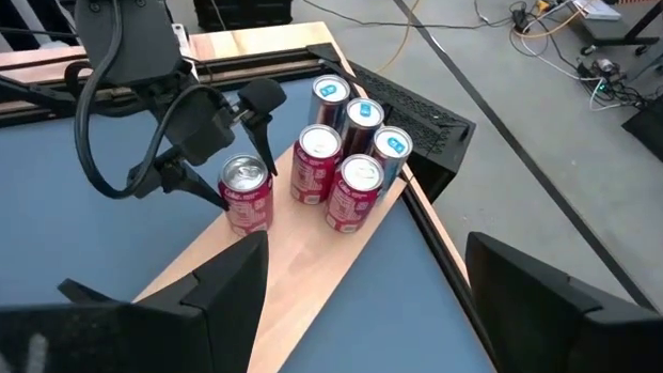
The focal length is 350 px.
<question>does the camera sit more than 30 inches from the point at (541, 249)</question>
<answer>Yes.</answer>
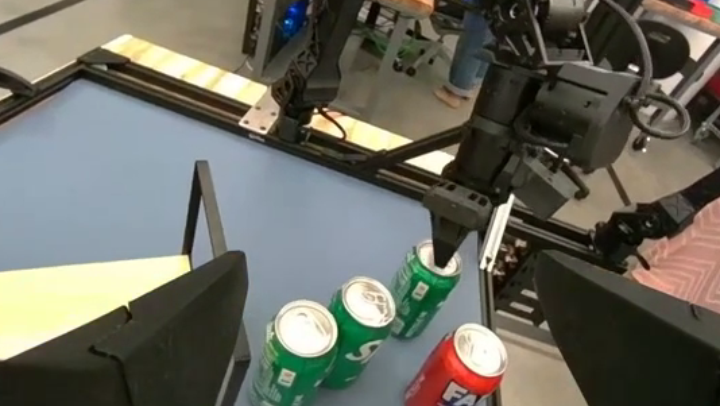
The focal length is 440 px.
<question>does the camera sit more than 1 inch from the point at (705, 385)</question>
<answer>Yes.</answer>
